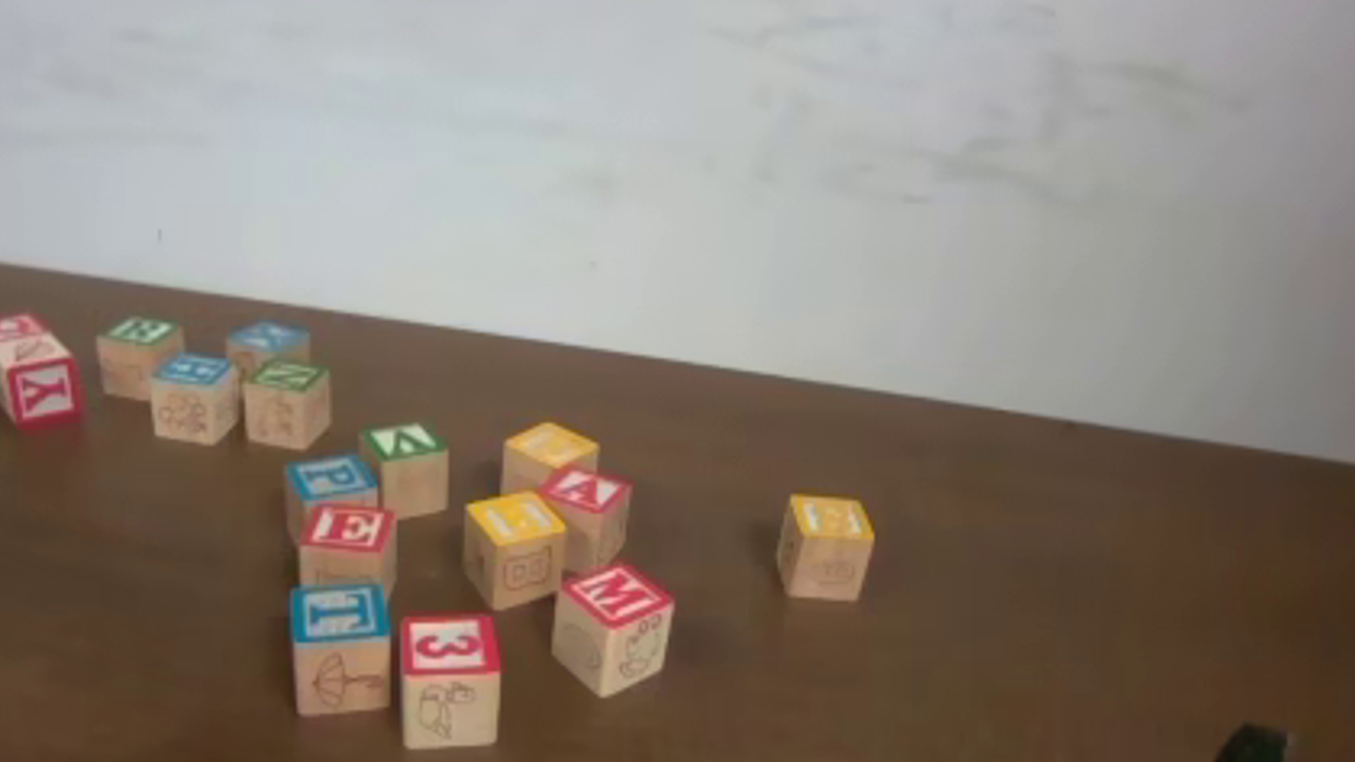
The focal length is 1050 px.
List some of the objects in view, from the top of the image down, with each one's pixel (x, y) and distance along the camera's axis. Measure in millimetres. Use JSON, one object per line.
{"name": "wooden alphabet block", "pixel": [253, 347], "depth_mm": 511}
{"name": "wooden alphabet block", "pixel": [130, 353], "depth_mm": 502}
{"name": "wooden alphabet block", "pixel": [195, 398], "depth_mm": 476}
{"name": "wooden alphabet block", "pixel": [288, 405], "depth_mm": 480}
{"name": "wooden alphabet block", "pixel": [537, 453], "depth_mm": 444}
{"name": "wooden alphabet block", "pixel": [343, 479], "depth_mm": 411}
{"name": "wooden alphabet block", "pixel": [592, 505], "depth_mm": 414}
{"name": "wooden alphabet block", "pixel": [827, 544], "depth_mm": 418}
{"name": "wooden alphabet block", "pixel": [340, 544], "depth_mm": 376}
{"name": "wooden alphabet block", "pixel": [514, 547], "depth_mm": 391}
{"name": "wooden alphabet block", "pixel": [614, 624], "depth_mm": 354}
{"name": "wooden alphabet block", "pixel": [343, 631], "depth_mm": 338}
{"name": "wooden alphabet block", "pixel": [450, 666], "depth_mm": 329}

